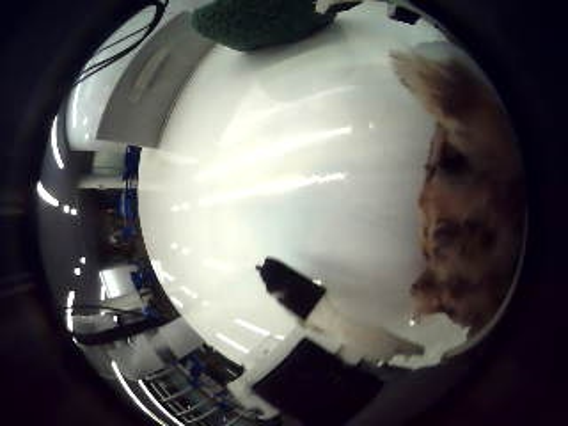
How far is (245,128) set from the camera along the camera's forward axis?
93 mm

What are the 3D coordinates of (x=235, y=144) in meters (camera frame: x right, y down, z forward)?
(-0.039, -0.052, 0.097)

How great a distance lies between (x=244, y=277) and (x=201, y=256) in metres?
0.060

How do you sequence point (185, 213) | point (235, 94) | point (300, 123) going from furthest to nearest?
1. point (185, 213)
2. point (235, 94)
3. point (300, 123)

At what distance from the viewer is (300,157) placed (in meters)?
0.075

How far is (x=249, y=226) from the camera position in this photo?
0.299 ft

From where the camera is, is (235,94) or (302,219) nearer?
(302,219)

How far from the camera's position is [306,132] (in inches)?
2.86

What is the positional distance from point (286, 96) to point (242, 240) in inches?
4.36

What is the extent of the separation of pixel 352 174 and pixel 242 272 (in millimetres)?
101

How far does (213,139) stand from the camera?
11.0 cm

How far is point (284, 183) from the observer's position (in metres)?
0.079

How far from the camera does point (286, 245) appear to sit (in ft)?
0.259

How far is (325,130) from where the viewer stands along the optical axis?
68mm

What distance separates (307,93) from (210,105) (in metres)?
0.121

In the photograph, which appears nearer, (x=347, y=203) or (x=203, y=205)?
(x=347, y=203)

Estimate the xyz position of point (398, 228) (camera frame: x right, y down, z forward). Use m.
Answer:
(0.058, 0.010, 0.053)

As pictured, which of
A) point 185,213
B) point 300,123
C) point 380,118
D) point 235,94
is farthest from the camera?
point 185,213

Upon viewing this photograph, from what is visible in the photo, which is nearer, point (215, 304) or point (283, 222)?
point (283, 222)

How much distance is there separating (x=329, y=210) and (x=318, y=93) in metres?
0.077

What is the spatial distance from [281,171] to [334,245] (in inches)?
2.10

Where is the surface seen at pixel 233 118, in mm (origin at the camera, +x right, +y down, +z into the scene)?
(-44, -81, 100)

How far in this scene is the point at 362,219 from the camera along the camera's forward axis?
0.200ft
